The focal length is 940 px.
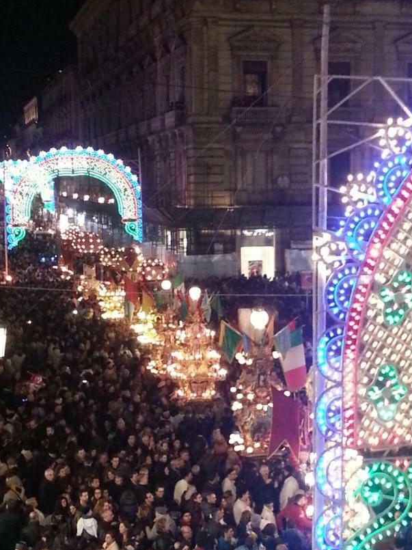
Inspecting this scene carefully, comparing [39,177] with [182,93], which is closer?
[39,177]

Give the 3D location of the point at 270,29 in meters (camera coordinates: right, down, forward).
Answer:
(2.26, -8.64, 33.25)

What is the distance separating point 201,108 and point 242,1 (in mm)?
3955

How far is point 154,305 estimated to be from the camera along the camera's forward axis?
1930 centimetres

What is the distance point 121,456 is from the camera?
11969 millimetres

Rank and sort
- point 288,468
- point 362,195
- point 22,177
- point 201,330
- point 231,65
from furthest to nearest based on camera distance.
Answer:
point 231,65
point 22,177
point 201,330
point 288,468
point 362,195

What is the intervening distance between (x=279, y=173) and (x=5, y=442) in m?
22.7

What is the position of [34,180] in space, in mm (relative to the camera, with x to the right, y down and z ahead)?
(-5159, -2836, 28399)

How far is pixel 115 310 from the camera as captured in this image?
22875mm

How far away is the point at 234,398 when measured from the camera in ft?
45.5

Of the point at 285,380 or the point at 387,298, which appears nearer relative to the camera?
the point at 387,298

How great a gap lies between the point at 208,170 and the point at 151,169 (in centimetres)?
578

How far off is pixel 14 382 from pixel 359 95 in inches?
840

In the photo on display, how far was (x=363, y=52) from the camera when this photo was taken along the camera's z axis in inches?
1326

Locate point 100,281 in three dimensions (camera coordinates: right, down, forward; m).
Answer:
(-2.80, 0.18, 25.10)

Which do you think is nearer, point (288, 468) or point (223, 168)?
point (288, 468)

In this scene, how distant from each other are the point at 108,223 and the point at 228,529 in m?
33.8

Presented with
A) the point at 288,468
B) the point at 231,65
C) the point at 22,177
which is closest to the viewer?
the point at 288,468

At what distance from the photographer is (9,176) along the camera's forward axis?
28.8m

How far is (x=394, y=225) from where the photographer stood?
7.51m

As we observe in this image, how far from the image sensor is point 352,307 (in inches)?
301

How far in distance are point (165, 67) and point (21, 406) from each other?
952 inches

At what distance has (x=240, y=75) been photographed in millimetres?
33181
